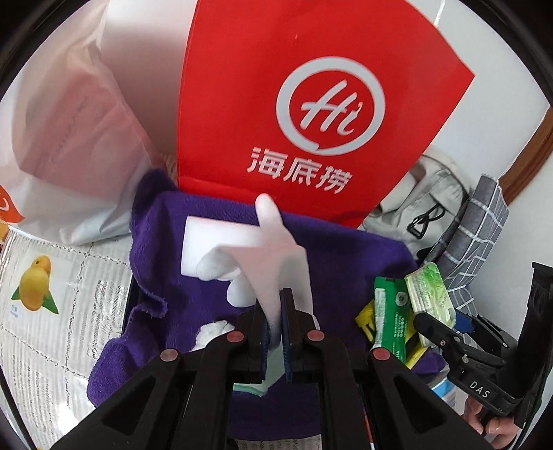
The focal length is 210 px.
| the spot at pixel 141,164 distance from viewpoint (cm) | 16.3 |
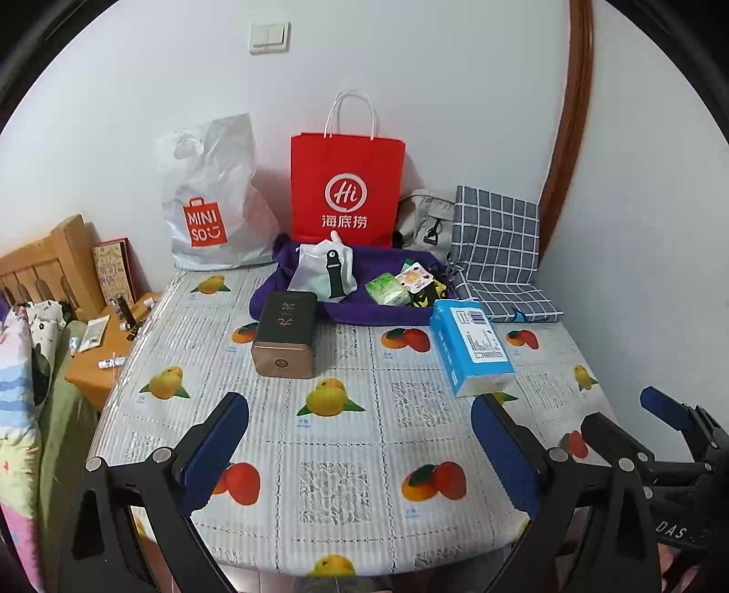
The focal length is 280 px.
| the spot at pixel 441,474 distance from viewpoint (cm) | 29.5 |
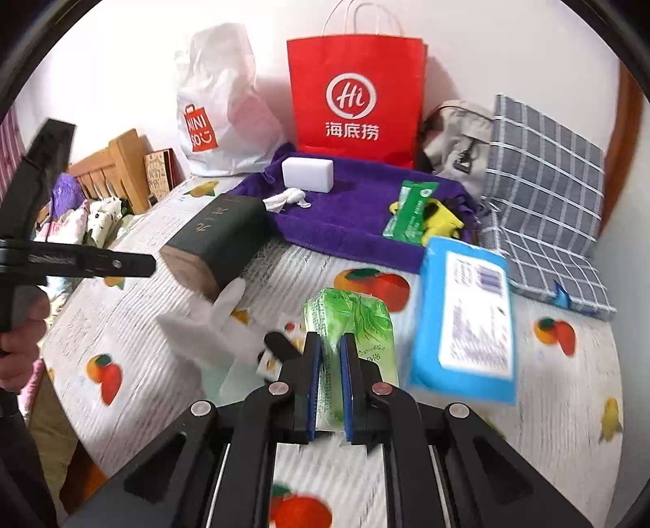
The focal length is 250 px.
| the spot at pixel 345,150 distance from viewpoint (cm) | 41.6 |
